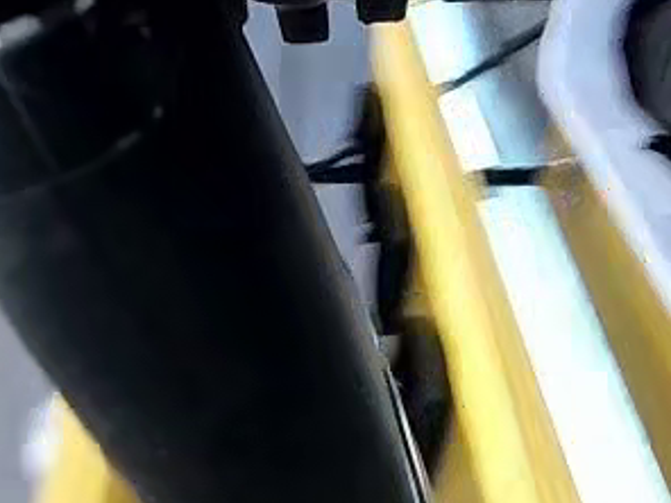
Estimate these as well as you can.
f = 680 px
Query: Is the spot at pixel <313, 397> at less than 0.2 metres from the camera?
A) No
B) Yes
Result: B)
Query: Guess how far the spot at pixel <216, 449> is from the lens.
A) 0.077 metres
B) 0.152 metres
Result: A)
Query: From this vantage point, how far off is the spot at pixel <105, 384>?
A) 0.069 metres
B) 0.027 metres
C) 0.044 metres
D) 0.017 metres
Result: A)
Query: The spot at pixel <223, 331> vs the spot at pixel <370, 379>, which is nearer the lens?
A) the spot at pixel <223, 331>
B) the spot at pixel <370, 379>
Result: A)
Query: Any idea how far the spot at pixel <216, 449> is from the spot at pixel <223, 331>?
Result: 0.016 metres
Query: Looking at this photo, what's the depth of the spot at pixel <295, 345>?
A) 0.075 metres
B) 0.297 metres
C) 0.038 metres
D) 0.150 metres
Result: A)
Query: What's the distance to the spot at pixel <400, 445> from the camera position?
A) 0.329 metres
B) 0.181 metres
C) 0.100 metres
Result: C)
